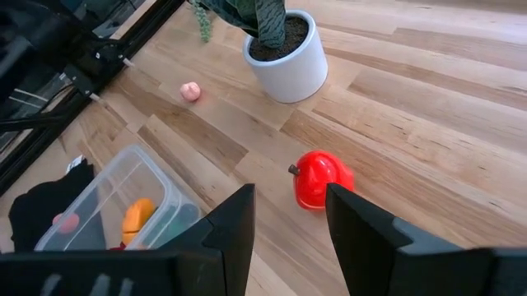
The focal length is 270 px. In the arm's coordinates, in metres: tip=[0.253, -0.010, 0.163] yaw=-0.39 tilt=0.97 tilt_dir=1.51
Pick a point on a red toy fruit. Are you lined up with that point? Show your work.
Red toy fruit: pixel (319, 169)
Where the gripper would land, going straight down: (361, 257)
Error right in the picture ≈ -0.019 m
Error up in the picture ≈ 0.071 m
Picture right, in the arm's axes = (cos(yaw), sin(yaw)) = (cos(-0.39), sin(-0.39)) = (0.925, -0.380)
Picture up, in the arm's axes = (-sin(yaw), cos(yaw)) = (0.380, 0.925)
Move = error right · picture right + error up · picture up = -0.019 · (0.925, -0.380) + 0.071 · (0.380, 0.925) = (0.009, 0.073) m
Goal = tip + move = (0.253, -0.010) + (0.009, 0.073) = (0.262, 0.063) m
Distance to move = √(0.009² + 0.073²) = 0.074 m
Lined up (within 0.02 m)? 0.074 ≥ 0.02, so no
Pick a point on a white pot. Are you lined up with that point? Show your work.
White pot: pixel (291, 76)
Where the gripper would land, going straight down: (361, 257)
Error right in the picture ≈ -0.040 m
Error up in the picture ≈ 0.201 m
Picture right, in the arm's axes = (cos(yaw), sin(yaw)) = (cos(-0.39), sin(-0.39)) = (0.925, -0.380)
Picture up, in the arm's axes = (-sin(yaw), cos(yaw)) = (0.380, 0.925)
Move = error right · picture right + error up · picture up = -0.040 · (0.925, -0.380) + 0.201 · (0.380, 0.925) = (0.039, 0.201) m
Goal = tip + move = (0.253, -0.010) + (0.039, 0.201) = (0.292, 0.191) m
Distance to move = √(0.039² + 0.201²) = 0.205 m
Lined up (within 0.02 m)? 0.205 ≥ 0.02, so no
